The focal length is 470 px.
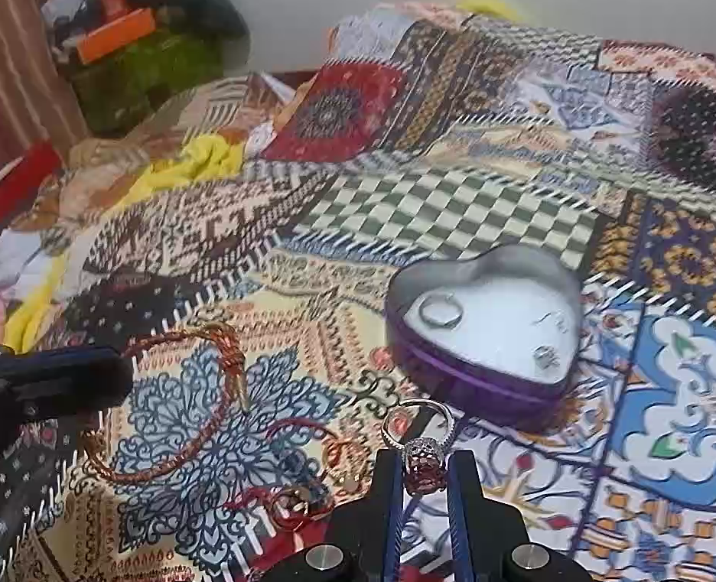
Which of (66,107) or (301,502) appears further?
(66,107)

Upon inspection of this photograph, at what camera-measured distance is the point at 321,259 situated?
0.322 m

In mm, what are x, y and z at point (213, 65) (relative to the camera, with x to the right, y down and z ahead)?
(-596, -911, 1683)

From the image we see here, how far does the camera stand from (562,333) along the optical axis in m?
0.208

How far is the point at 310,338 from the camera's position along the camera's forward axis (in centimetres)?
25.6

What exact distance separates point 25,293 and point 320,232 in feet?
2.014

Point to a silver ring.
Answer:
(440,310)

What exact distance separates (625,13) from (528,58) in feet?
2.627

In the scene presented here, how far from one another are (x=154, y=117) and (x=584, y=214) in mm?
1222

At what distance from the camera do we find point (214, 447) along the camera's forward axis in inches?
8.73

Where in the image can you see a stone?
(421, 447)

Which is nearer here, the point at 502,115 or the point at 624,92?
the point at 502,115

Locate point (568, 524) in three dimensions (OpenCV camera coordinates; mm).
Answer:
(80, 89, 153)

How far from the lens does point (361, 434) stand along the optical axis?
0.206 m

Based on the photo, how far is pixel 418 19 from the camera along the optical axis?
2.269 feet

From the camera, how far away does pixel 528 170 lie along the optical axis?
35.5 centimetres

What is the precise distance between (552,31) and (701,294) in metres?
0.718

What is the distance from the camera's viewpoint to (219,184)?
41.3 centimetres

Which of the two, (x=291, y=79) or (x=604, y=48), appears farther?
(x=291, y=79)
